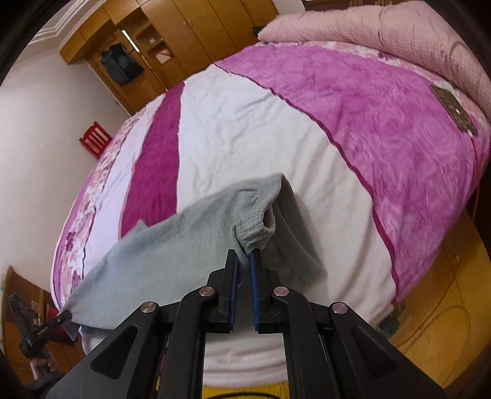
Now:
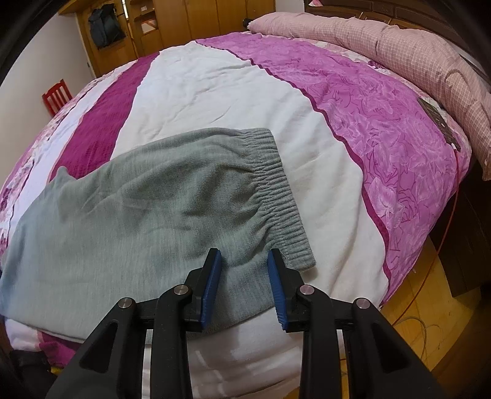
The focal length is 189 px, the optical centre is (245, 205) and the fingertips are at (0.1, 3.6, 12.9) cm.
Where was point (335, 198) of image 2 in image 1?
[348, 226]
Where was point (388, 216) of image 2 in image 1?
[394, 233]
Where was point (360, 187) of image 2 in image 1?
[370, 212]
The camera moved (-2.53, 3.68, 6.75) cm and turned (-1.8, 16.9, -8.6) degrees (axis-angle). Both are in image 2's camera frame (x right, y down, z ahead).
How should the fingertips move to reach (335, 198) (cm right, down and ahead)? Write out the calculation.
Match in image 1: (348, 226)
Lens distortion: too large to triangulate
Depth ≈ 14.6 cm
Right of the camera ≈ 7.5 cm
Down from the camera ≈ -0.6 cm
Offset = (right, down, depth) − fingertips = (7.5, -0.6, 14.6) − (0.1, 3.6, 12.9) = (7.4, -4.2, 1.7) cm
If I closed now, would that point be between the fingertips? no
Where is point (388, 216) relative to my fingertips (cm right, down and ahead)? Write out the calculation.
Match in image 1: (394, 233)
Lens distortion: too large to triangulate
Depth ≈ 14.2 cm
Right of the camera ≈ 13.5 cm
Down from the camera ≈ 1.0 cm
Offset = (right, down, depth) − fingertips = (13.5, 1.0, 14.2) − (0.1, 3.6, 12.9) = (13.4, -2.6, 1.3) cm
If I closed now, would that point be between the fingertips? no
